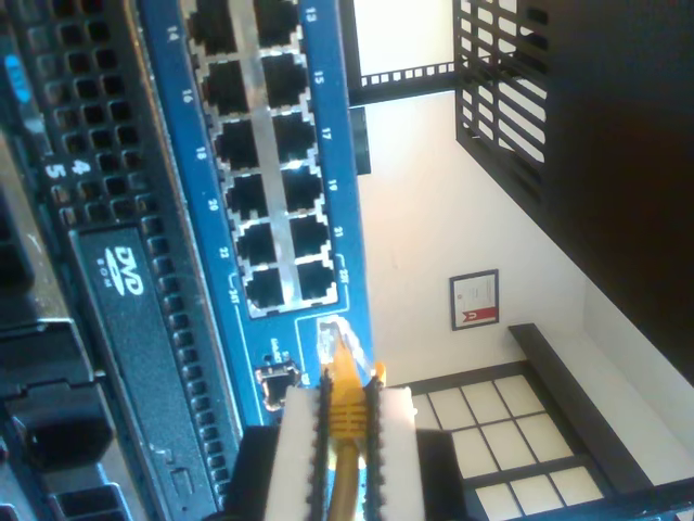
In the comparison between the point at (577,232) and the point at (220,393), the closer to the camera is the point at (220,393).
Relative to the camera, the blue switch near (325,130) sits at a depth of 6.4 inches.
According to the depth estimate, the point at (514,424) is 140.5 inches from the camera.
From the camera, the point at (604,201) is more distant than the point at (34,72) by 8.7 inches.
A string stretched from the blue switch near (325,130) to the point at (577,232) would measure 10.7 inches.
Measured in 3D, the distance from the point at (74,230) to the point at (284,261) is 2.1 inches.
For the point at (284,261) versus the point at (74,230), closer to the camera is the point at (74,230).
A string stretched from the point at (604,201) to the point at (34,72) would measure 11.6 inches.
